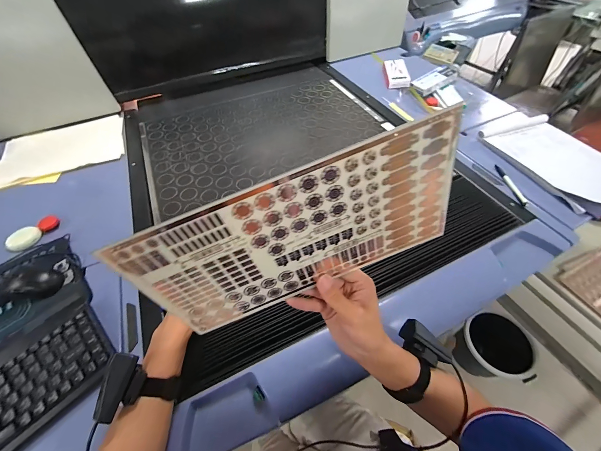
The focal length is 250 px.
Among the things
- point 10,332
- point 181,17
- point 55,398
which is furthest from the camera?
point 181,17

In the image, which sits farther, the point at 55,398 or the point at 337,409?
the point at 337,409

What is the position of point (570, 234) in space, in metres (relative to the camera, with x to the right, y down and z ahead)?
(0.546, 0.019, 0.515)

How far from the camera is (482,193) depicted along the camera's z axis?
0.591 metres

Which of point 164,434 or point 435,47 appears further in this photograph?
point 435,47

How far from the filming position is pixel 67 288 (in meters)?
0.471

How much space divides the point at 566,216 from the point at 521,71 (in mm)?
2163

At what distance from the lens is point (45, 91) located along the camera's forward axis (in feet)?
3.016

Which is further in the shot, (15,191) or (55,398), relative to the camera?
(15,191)

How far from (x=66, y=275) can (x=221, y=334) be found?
1.126 feet

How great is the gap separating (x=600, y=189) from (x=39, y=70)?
1679 millimetres

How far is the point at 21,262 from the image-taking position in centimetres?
49.9

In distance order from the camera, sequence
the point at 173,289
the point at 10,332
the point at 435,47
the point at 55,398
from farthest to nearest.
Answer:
the point at 435,47
the point at 10,332
the point at 55,398
the point at 173,289

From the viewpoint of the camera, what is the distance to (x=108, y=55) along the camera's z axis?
1.332 m

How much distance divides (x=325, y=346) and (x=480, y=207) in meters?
0.447

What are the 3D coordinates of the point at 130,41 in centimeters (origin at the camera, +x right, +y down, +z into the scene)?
(-94.6, -102.2, 141.7)

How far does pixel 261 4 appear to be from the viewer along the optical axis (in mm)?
1989

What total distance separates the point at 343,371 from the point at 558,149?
0.756m

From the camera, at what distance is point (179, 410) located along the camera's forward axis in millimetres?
357

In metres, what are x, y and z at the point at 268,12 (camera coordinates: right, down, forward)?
(-0.259, -1.712, 2.051)

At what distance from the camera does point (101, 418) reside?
28.6 cm

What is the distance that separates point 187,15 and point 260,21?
2.144ft

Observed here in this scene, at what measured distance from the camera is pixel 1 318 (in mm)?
446
